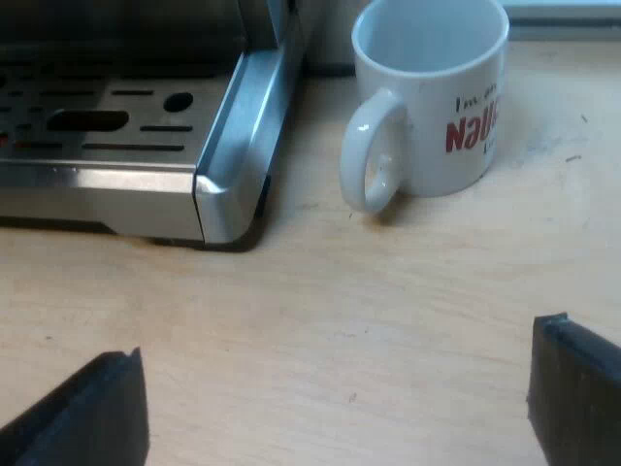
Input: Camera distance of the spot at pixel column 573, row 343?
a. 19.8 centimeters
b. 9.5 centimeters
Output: b. 9.5 centimeters
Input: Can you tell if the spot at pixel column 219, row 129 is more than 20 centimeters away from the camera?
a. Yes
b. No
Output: a. Yes
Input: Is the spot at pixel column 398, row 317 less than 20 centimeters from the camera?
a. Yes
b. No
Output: b. No
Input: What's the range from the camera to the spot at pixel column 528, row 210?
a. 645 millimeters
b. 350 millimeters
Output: b. 350 millimeters
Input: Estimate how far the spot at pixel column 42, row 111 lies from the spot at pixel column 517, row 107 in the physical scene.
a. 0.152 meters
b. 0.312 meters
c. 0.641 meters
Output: b. 0.312 meters
